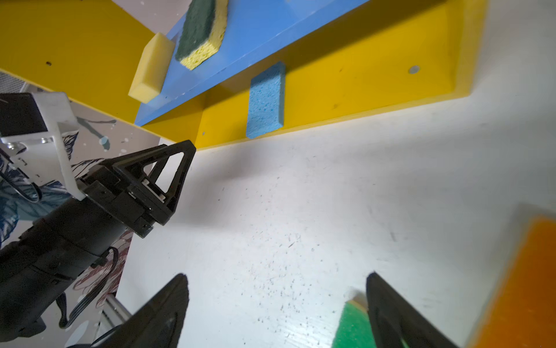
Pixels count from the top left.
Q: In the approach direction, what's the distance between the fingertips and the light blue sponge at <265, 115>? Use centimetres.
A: 27.1 cm
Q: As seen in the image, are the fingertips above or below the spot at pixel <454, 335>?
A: above
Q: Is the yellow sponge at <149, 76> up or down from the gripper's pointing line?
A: up
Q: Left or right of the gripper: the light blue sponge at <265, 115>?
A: left
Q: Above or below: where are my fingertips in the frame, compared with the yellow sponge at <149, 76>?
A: below
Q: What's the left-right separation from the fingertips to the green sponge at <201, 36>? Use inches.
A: 3.3 in left
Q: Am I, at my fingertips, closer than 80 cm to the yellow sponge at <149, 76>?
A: yes
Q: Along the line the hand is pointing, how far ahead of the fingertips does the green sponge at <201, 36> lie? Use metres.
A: 0.187 m
